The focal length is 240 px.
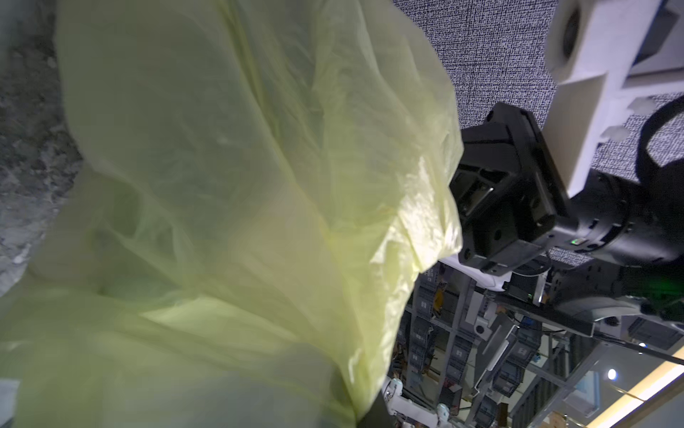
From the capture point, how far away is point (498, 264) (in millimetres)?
156

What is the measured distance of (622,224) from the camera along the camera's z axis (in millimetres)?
145

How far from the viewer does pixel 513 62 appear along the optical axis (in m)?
0.47

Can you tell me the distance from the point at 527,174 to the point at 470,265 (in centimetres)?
6.4

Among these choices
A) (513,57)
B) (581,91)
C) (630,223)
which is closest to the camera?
(581,91)

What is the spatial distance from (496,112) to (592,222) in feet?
0.28

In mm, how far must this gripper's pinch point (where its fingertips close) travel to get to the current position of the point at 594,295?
347

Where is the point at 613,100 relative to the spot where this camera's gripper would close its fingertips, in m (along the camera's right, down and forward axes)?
(0.107, -0.095, 0.001)

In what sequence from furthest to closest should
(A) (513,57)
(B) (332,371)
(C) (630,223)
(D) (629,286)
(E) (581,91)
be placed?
(A) (513,57) > (D) (629,286) > (C) (630,223) > (E) (581,91) > (B) (332,371)

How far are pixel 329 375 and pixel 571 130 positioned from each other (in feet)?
0.50

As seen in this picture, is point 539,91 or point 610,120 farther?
point 539,91

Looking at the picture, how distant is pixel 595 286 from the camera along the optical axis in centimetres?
27.7

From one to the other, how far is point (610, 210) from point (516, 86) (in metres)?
0.46

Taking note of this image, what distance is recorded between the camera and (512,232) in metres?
0.14

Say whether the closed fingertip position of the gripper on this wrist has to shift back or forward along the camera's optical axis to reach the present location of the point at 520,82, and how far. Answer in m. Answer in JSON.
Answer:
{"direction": "forward", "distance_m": 0.383}

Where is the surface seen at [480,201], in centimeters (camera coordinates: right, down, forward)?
(8.3, -1.0, 15.3)

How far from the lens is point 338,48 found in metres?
0.07

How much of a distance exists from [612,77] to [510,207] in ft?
0.23

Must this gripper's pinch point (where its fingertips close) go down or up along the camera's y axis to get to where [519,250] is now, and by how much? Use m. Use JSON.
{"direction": "up", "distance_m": 0.032}

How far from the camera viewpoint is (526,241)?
0.447 ft

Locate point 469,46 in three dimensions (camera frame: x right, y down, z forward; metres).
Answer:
(0.247, -0.332, 0.494)

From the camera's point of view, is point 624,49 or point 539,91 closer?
point 624,49

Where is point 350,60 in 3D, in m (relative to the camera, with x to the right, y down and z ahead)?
(0.000, -0.044, 0.071)

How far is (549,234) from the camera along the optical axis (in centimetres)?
12.6

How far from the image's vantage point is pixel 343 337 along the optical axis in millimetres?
70

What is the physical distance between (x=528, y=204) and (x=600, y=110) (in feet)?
0.17
